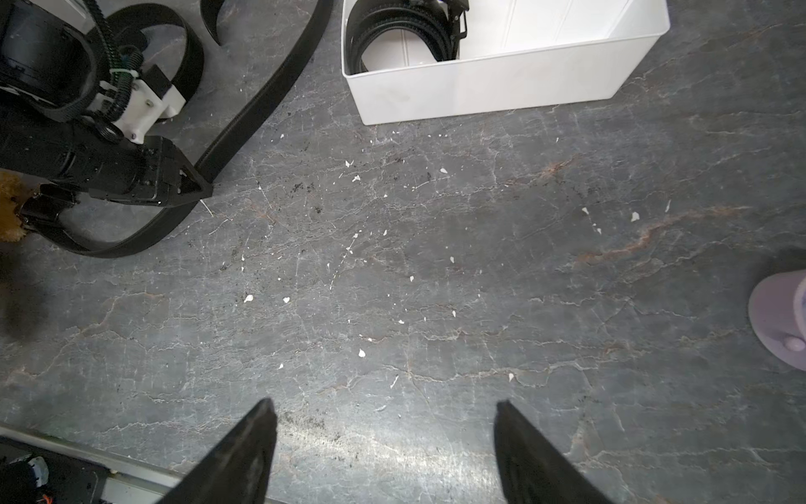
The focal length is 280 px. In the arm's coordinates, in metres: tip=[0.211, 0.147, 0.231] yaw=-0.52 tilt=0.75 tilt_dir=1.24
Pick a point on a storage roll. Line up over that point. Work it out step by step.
Storage roll: pixel (364, 34)
Going straight down, the gripper lands at: (426, 361)
Offset right in the image ≈ -0.054 m
Offset up in the image ≈ 0.311 m
Image right, in the arm's axes = (cos(yaw), sin(yaw)) = (cos(-0.52), sin(-0.52)) = (0.868, -0.497)
Image up, in the arm's axes = (-sin(yaw), cos(yaw)) = (0.497, 0.868)
Move = offset right × image right + offset up × image up = -0.054 × (0.868, -0.497) + 0.311 × (0.497, 0.868) = (0.108, 0.297) m
New position = tip + move = (0.211, 0.147) + (0.108, 0.297) = (0.319, 0.444) m
Length of the move = √(0.108² + 0.297²) = 0.316 m
Lined up before the move (within 0.02 m)? 0.316 ≥ 0.02, so no
